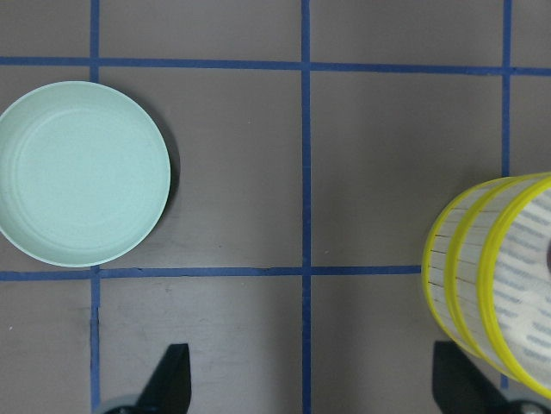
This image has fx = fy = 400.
What is the pale green plate seen at 84,166's position relative to the fingertips, in the tool frame?
a: 0.230 m right, 0.074 m up, 0.298 m forward
b: 0.230 m left, 0.074 m up, 0.298 m forward
c: 0.230 m left, 0.074 m down, 0.298 m forward
d: 0.230 m right, 0.074 m down, 0.298 m forward
b
